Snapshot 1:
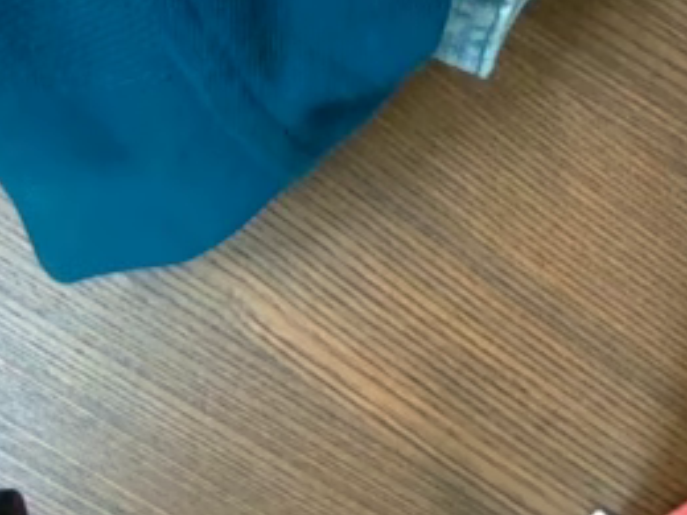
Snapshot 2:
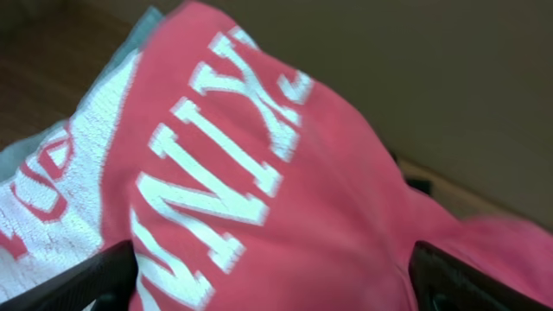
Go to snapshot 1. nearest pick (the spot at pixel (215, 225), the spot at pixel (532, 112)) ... the spot at pixel (215, 225)
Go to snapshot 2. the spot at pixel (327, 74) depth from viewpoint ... 10 inches
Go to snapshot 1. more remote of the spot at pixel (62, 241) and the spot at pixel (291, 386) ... the spot at pixel (291, 386)
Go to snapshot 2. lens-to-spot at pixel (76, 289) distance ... 3 inches
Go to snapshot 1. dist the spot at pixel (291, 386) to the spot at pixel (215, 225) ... 3 inches
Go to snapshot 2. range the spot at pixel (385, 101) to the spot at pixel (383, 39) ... 2 inches
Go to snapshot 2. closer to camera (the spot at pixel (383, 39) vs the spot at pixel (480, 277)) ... the spot at pixel (480, 277)
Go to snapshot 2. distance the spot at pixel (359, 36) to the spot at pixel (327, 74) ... 2 inches
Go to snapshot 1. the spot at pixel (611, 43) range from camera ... 8 inches
